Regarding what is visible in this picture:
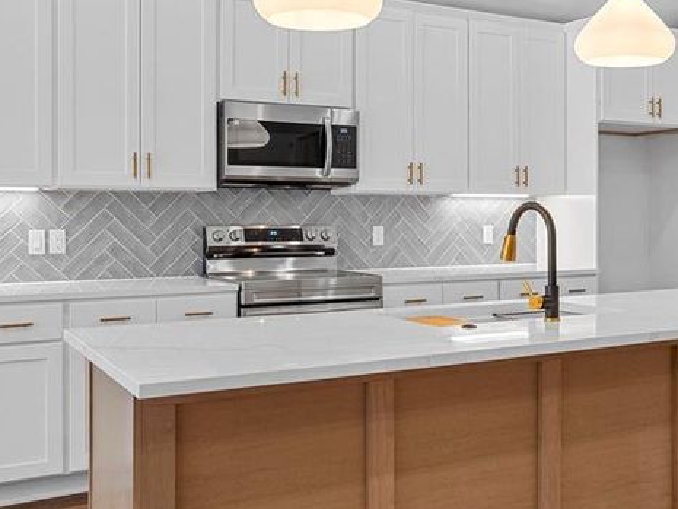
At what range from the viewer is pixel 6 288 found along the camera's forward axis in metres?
4.30

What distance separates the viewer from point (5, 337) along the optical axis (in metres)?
3.93

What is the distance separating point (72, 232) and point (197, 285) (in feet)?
2.37

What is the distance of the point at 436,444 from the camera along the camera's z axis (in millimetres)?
2464

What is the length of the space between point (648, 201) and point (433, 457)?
445 centimetres

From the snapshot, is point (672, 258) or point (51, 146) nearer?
point (51, 146)

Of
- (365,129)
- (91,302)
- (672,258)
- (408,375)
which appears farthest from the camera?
(672,258)

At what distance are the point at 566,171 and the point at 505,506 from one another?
3318 millimetres

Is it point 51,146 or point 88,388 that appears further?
point 51,146

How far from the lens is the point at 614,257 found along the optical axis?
6.17m

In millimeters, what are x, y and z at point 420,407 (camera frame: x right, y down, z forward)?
(229, 423, 2436)

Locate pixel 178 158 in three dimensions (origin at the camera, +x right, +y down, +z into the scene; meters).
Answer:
(-0.77, -0.47, 4.42)

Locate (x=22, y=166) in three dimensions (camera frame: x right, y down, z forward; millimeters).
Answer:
(-1395, -396, 4121)

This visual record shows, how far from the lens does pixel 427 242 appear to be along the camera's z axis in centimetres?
545

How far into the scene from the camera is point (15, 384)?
13.0 feet

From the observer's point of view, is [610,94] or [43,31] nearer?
[43,31]

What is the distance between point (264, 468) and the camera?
7.39 feet

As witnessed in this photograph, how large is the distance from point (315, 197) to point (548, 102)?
162cm

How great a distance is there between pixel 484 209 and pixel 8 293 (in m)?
2.91

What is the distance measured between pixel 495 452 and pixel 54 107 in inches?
106

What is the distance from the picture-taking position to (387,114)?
492 cm

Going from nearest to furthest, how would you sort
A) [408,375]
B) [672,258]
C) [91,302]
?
[408,375]
[91,302]
[672,258]

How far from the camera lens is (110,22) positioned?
425cm
